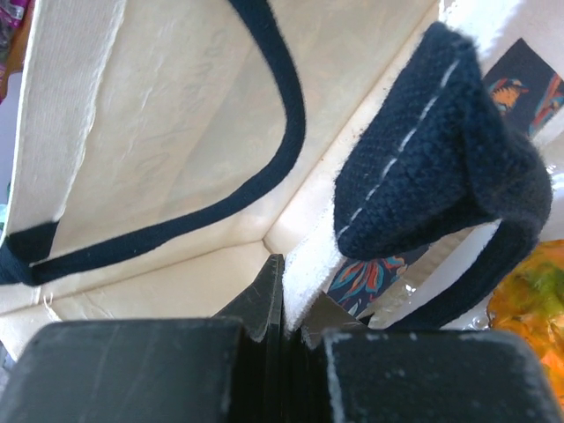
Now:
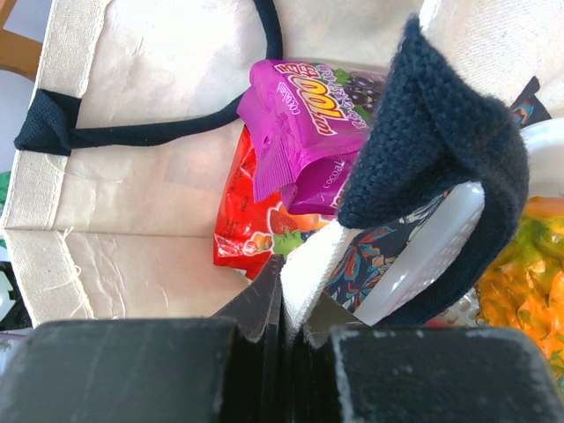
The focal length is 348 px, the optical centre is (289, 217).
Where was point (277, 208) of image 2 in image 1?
hidden
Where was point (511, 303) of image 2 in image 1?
hidden
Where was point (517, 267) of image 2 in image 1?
[538, 318]
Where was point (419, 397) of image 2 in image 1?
on the gripper
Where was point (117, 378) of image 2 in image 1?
on the gripper
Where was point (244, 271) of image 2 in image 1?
hidden
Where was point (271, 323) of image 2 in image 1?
on the gripper
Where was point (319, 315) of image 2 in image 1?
on the gripper
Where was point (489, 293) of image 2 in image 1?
hidden
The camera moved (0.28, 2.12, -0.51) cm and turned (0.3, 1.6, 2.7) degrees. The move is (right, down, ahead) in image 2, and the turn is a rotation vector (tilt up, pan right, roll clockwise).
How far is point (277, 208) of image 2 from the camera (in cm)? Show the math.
Match in image 1: hidden, so can't triangulate
Depth ≈ 28.7 cm
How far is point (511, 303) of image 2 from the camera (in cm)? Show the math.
Match in image 1: hidden, so can't triangulate
Depth ≈ 20.2 cm
